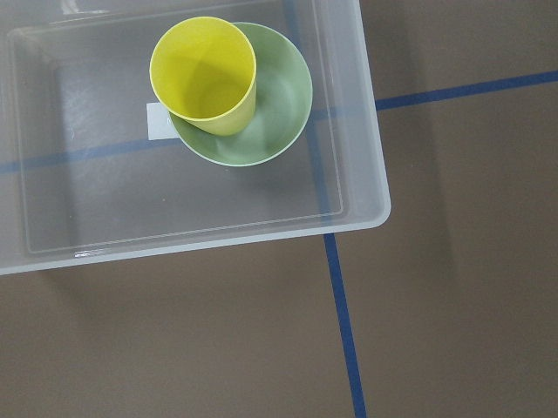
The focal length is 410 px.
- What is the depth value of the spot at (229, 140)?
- 369 mm.
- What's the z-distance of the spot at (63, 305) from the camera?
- 361 mm.
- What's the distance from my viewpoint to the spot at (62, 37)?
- 380 mm.
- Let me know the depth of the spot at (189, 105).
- 352 mm.
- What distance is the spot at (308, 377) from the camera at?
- 354 mm.
